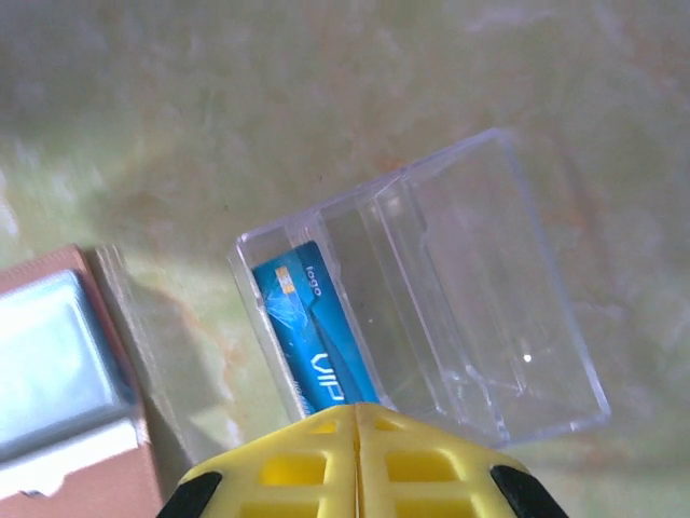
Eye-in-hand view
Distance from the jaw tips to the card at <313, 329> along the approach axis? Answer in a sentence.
In the gripper's forward direction, the gap from the tips to the card at <313, 329> measures 7.2 centimeters.

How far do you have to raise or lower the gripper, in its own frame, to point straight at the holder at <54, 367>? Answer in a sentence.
For the arm to point straight at the holder at <54, 367>, its up/down shift in the gripper frame is 5.3 centimeters down.

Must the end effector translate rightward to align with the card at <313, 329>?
no

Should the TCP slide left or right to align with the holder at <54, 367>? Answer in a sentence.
The holder at <54, 367> lies to the gripper's left.

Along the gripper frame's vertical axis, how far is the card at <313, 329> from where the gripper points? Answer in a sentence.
In the end effector's frame, the vertical correction needed to align with the card at <313, 329> is 2.4 centimeters down.

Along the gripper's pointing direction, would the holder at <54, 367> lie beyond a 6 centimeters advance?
yes

